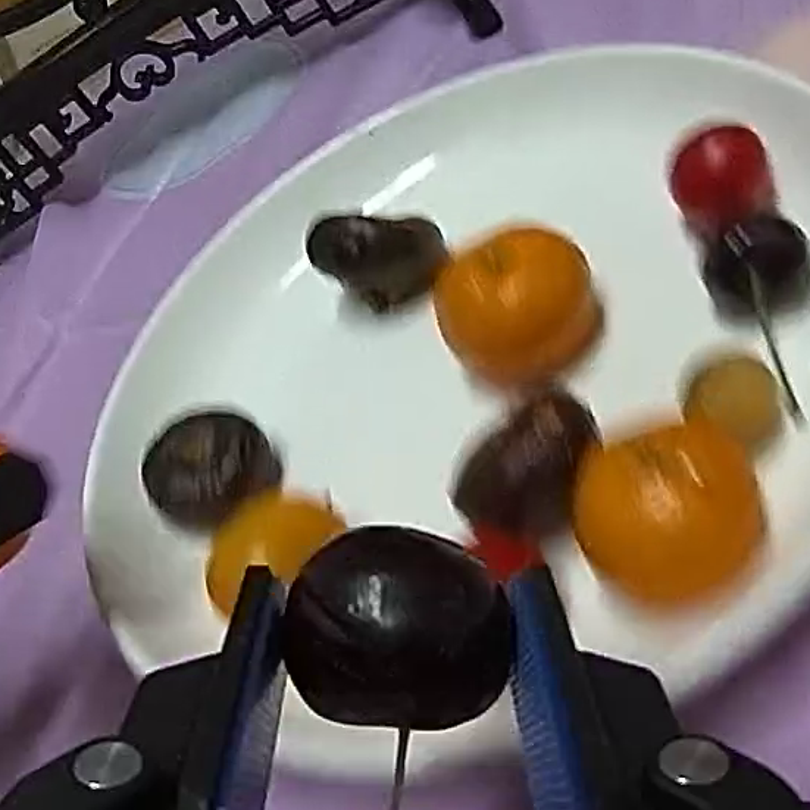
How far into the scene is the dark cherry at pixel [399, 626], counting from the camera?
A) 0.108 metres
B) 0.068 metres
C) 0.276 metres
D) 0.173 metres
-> A
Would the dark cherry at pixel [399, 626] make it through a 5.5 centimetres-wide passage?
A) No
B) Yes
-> B
